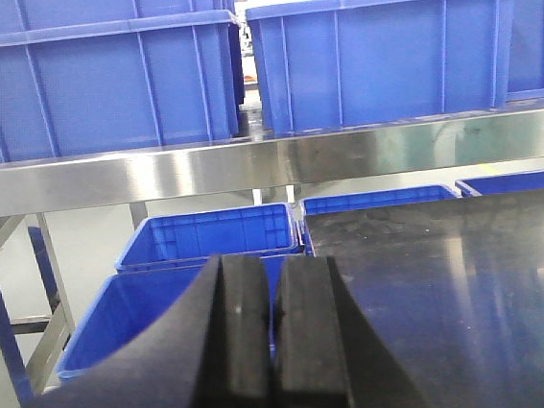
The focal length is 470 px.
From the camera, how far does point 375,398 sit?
0.072 metres

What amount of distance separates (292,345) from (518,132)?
22.87 inches

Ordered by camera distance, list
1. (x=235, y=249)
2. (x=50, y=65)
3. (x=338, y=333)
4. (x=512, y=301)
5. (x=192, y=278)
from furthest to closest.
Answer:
(x=235, y=249), (x=192, y=278), (x=50, y=65), (x=512, y=301), (x=338, y=333)

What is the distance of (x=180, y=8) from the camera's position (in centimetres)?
55.7

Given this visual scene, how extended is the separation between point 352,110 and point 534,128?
216 mm

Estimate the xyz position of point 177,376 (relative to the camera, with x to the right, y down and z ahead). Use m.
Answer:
(-0.014, 0.025, 0.069)

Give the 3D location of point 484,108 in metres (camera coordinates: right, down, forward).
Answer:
(0.282, -0.128, 0.638)

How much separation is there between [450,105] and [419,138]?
9.9 cm

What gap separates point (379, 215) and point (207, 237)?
82.7 centimetres

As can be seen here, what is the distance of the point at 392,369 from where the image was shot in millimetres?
82

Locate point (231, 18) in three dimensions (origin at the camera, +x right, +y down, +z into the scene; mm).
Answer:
(-50, -229, 575)

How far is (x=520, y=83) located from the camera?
0.734 m

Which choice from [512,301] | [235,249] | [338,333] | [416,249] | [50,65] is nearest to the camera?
[338,333]

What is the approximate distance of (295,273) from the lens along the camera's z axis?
4.32 inches

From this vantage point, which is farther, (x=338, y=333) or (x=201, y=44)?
(x=201, y=44)

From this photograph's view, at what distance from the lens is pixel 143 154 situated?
563 millimetres

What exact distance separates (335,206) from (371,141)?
76.6 cm

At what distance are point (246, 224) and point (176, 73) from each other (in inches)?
31.01

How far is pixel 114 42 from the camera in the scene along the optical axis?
56.0 centimetres

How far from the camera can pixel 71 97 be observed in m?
0.579

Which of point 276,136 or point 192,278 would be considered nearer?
point 276,136

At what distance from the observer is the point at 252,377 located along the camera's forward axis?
85 mm
